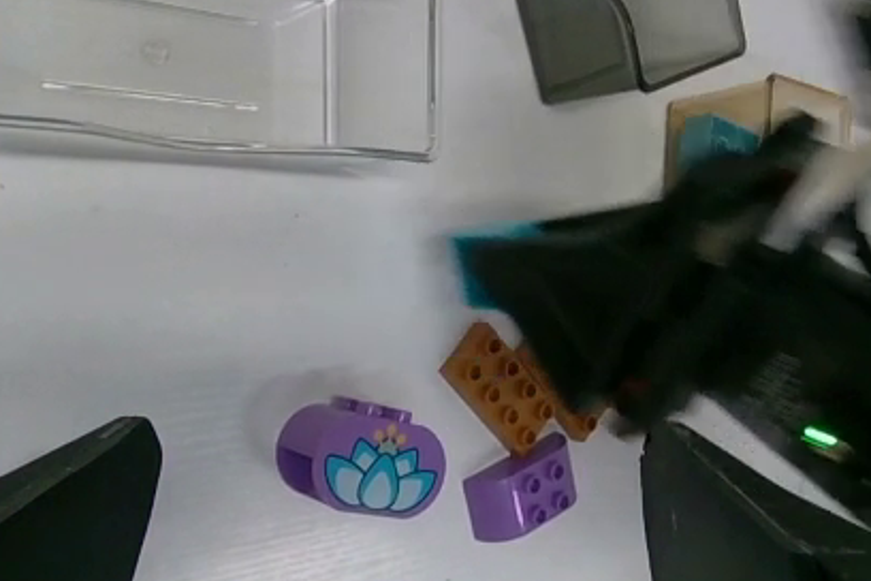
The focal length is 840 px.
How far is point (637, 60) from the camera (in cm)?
35.4
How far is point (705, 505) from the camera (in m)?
0.106
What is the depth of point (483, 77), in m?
0.385
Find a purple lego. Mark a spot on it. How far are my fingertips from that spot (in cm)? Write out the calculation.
Where the fingertips would meet: at (377, 441), depth: about 14.9 cm
Purple lego: at (519, 494), depth: about 38.9 cm
Forward = object depth - fingertip depth = 38.9 - 14.9 = 24.0 cm
Right of the fingertips: about 5.6 cm
Down from the fingertips: about 5.1 cm
Total distance = sqrt(forward^2 + right^2 + down^2) = sqrt(24.0^2 + 5.6^2 + 5.1^2) = 25.2 cm
